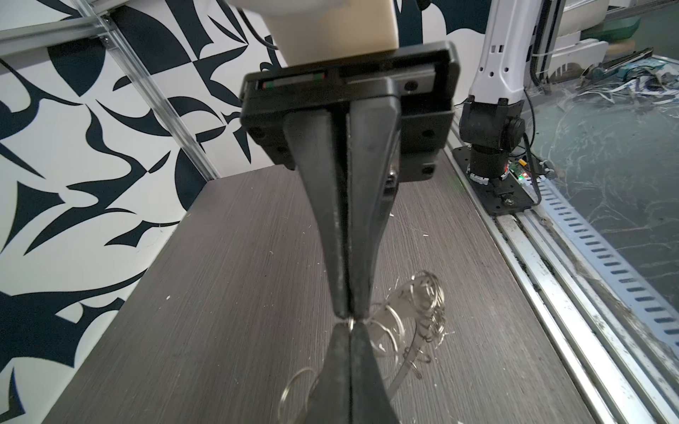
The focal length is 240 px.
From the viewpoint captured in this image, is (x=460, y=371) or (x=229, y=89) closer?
(x=460, y=371)

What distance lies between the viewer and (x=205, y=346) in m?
0.370

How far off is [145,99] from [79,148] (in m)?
0.232

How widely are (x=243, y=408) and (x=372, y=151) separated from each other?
36.1 centimetres

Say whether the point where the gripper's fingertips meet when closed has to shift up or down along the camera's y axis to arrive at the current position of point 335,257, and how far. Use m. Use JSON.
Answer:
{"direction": "up", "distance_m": 0.031}

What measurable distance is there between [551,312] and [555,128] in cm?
40.3

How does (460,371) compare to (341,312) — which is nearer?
(341,312)

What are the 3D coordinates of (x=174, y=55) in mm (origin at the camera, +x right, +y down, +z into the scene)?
(-453, -357, 616)

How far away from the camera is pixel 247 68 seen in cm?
63.4

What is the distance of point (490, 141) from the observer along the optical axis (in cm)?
37.8

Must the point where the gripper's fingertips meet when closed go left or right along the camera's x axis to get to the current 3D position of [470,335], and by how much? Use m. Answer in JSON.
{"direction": "right", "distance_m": 0.151}

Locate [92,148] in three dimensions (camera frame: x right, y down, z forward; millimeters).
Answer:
(-557, -109, 513)

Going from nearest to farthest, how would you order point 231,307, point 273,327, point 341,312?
point 341,312
point 273,327
point 231,307

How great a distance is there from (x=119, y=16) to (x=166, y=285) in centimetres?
60.7

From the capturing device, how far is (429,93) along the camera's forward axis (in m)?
0.112

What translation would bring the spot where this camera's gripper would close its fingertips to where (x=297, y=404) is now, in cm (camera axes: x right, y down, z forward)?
(-6.1, 17.8, 19.2)

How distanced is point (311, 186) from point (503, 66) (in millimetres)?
373

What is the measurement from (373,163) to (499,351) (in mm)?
303

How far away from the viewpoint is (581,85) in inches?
23.49

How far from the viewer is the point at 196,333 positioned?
1.280ft

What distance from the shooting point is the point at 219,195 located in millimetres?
697

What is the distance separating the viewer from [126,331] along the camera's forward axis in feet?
1.409

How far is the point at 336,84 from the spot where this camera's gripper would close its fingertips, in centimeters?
9.8

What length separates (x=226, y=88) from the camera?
26.17 inches

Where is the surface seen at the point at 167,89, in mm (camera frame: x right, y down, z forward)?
(-512, -297, 669)

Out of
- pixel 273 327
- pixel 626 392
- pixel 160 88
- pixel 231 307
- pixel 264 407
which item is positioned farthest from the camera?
pixel 160 88
